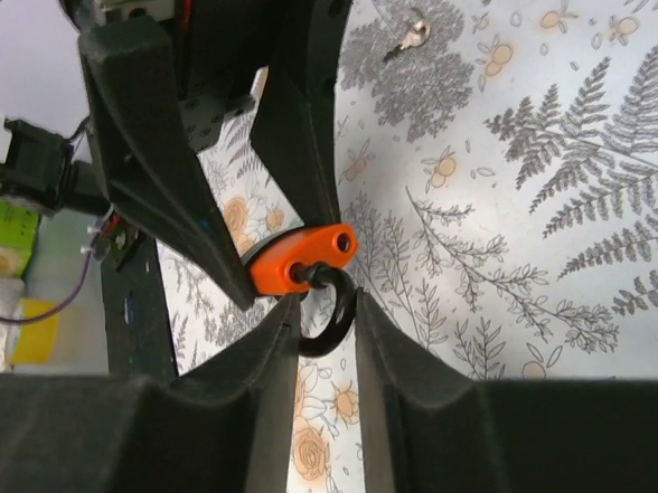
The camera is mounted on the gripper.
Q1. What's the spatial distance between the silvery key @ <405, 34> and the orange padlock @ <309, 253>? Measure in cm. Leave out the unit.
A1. 16.4

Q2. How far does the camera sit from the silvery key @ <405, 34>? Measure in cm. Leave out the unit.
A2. 26.2

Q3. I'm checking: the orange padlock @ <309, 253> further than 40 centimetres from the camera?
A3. no

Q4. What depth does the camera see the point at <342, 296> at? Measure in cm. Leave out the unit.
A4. 14.4

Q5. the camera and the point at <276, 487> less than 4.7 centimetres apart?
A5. no

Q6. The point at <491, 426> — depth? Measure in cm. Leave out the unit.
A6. 3.2

